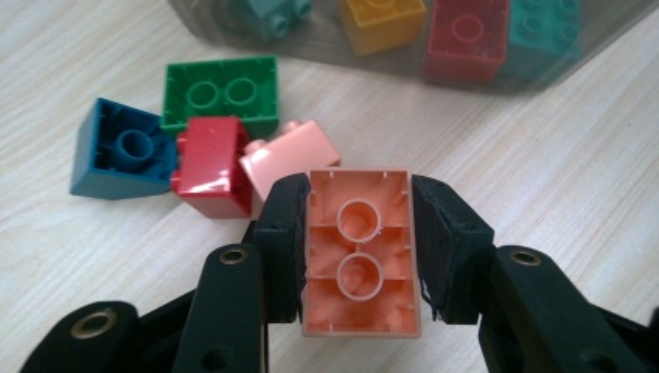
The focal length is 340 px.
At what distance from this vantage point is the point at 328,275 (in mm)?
88

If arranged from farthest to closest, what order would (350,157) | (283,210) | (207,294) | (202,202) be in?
1. (350,157)
2. (202,202)
3. (283,210)
4. (207,294)

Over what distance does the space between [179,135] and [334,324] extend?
0.090 meters

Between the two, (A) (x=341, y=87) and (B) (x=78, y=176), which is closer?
(B) (x=78, y=176)

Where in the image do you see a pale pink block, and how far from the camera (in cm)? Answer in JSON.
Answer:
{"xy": [291, 159], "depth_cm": 12.2}

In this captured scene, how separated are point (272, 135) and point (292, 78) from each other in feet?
0.114

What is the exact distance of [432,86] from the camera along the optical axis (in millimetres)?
167

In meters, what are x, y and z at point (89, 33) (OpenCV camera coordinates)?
(-0.132, -0.084, 0.184)

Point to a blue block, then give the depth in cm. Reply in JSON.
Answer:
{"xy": [120, 153], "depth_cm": 13.3}

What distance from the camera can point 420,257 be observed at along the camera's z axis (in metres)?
0.090

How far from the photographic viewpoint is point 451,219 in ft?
0.254

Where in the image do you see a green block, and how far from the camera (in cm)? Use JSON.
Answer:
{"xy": [221, 94], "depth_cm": 15.0}

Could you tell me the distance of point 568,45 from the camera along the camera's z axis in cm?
12.6

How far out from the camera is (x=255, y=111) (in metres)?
0.144

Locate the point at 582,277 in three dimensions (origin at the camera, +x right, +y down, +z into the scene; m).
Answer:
(0.103, 0.037, 0.136)

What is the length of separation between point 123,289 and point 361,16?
0.148 meters

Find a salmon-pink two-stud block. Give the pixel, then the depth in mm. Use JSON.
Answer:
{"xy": [358, 257], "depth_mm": 87}

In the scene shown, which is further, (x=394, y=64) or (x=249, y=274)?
(x=394, y=64)

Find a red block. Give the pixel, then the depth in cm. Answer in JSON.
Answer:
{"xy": [212, 167], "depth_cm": 12.1}

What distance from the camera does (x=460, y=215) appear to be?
79mm

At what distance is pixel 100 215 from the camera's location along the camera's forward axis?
149 mm

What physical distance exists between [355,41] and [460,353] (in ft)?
0.440
